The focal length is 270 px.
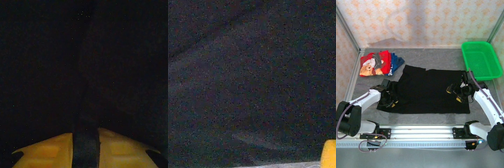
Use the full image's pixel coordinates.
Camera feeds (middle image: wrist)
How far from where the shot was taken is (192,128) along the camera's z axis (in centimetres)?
26.2

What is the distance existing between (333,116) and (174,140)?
0.16m

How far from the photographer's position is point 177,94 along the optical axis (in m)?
0.25

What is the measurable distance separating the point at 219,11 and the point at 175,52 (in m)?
0.06

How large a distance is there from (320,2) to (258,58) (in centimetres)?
6.0

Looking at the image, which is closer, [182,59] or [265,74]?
[265,74]

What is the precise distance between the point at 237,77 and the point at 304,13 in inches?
2.96

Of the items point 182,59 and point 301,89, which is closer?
point 301,89

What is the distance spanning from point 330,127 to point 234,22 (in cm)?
10.5

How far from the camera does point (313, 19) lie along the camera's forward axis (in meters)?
0.18

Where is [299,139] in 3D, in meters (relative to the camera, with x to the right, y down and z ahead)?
(0.036, 0.043, 0.224)

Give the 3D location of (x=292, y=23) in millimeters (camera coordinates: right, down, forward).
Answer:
(27, -41, 182)

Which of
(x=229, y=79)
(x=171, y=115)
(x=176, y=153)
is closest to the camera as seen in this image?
(x=229, y=79)

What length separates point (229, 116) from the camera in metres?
0.24

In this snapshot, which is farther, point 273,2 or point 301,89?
point 301,89

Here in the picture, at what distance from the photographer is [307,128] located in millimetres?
216

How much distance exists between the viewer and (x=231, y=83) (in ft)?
0.73

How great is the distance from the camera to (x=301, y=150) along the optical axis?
0.749 ft

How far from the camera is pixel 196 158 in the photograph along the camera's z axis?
0.28 metres

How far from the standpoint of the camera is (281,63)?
199mm

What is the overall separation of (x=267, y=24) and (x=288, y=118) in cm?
7.6

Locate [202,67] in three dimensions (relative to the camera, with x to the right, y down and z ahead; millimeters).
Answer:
(-42, -14, 225)

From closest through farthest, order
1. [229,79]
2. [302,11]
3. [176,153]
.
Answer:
[302,11] < [229,79] < [176,153]
